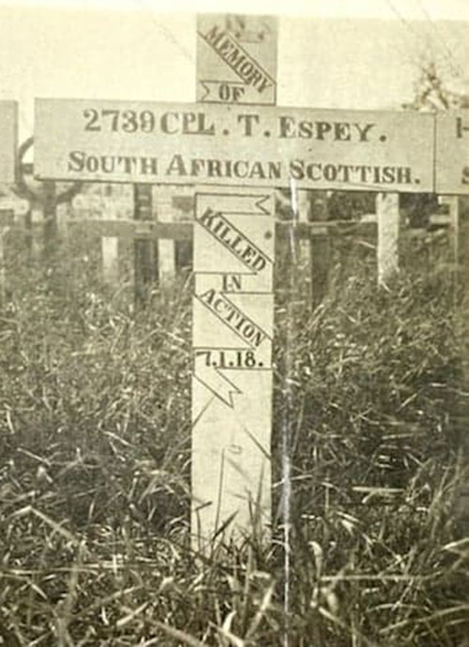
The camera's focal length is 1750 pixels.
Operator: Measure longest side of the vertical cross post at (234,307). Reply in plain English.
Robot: close to 0.86 meters
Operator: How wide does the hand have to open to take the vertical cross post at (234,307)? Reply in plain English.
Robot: 0.12 meters wide.
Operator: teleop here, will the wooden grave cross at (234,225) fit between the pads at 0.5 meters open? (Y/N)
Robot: N
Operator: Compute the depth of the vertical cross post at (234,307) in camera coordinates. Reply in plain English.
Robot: Its depth is about 2.90 meters.
